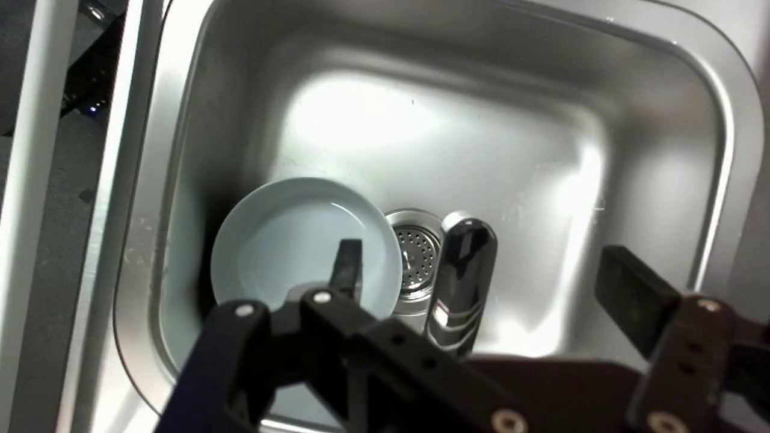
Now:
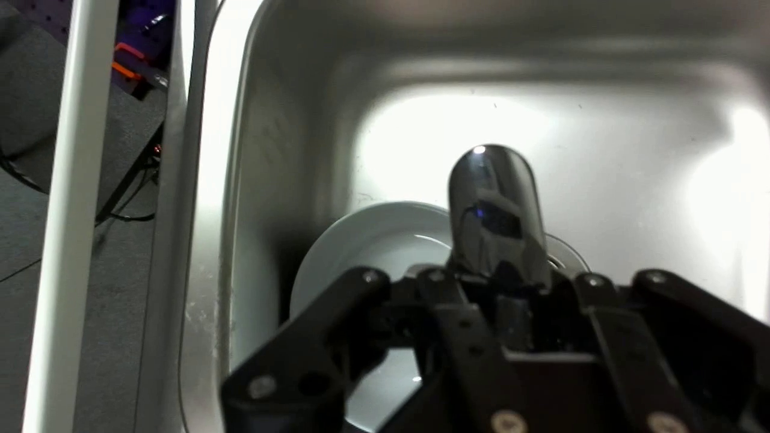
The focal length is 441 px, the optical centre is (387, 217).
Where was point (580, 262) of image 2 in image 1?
hidden
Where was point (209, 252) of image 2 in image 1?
[150, 208]
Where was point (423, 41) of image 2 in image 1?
[360, 33]
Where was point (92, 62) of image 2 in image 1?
[57, 32]
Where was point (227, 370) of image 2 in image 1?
[158, 308]
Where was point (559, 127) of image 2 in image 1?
[460, 130]
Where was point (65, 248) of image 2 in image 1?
[25, 199]
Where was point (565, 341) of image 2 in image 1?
on the gripper
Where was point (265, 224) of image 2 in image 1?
[199, 183]
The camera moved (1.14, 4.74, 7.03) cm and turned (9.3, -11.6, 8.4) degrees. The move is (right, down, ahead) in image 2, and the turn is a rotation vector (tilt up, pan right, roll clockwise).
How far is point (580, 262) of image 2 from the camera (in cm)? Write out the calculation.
Same point in image 1: hidden, so can't triangulate
Depth by eye ≈ 39.4 cm
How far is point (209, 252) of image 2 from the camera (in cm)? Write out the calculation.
Same point in image 1: (150, 208)
Lens distortion: small
Without the rotation = (150, 208) rotated by (-9.3, 11.6, -8.4) degrees = (258, 304)
Shift in y = 304 - 252 = 52 px
Pixels from centre = 304 - 217 = 87 px
Depth = (focal length × move down - pixels from centre × move ahead) / shift = (441 × 4.74 - 87 × 7.03) / 52 = (2090.34 - 611.61) / 52 = 1478.73 / 52 = 28.4 cm
